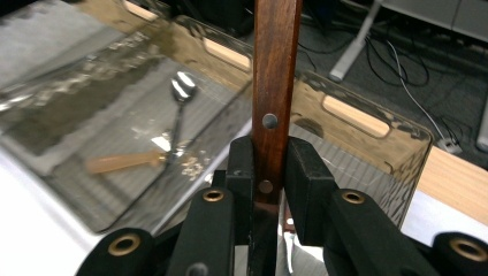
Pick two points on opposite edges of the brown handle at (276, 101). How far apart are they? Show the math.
True size ≈ 1.2 cm
Edge pixels: (253, 100), (290, 102)
Size in the image = √((290 − 253)² + (102 − 100)²) = 37 px
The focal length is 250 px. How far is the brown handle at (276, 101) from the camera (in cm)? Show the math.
Depth = focal length × true size ÷ size in the image = 250 × 1.2 ÷ 37 = 8.1 cm
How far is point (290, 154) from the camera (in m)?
0.089
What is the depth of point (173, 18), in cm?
35.9
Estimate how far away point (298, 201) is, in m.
0.079
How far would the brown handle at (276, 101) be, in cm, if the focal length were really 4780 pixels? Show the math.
Depth = focal length × true size ÷ size in the image = 4780 × 1.2 ÷ 37 = 155.0 cm
